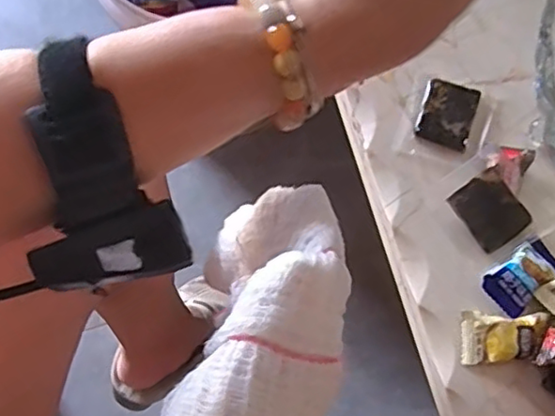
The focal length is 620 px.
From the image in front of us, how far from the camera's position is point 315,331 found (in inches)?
9.51

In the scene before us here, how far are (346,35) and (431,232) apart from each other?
0.148m

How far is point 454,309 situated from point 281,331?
6.39 inches

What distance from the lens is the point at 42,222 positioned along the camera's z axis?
29.6cm

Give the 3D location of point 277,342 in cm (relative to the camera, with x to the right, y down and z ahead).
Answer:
(0.0, 5.1, 22.9)

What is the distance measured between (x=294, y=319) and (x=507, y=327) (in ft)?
0.540

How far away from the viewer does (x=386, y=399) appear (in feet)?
2.525

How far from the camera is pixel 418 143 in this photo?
395 millimetres

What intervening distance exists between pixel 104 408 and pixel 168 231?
0.593m

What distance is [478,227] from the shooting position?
0.365 m

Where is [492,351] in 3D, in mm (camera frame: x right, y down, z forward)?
(121, 81, 339)

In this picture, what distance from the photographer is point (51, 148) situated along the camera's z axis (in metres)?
0.265

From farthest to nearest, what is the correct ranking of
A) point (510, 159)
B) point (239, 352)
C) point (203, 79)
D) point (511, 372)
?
point (510, 159) → point (511, 372) → point (203, 79) → point (239, 352)

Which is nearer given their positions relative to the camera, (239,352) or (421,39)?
(239,352)

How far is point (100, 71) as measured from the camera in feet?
0.875

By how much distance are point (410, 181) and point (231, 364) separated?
202 mm

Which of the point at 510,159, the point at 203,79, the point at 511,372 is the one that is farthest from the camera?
the point at 510,159

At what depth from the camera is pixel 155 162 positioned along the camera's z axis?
0.293 meters

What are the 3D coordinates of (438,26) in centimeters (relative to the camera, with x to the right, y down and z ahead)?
(6.8, -7.4, 27.4)

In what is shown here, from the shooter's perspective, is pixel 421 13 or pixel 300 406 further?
pixel 421 13

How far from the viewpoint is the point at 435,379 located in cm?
34.5

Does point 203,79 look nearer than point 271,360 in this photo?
No

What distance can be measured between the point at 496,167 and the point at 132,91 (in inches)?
8.53
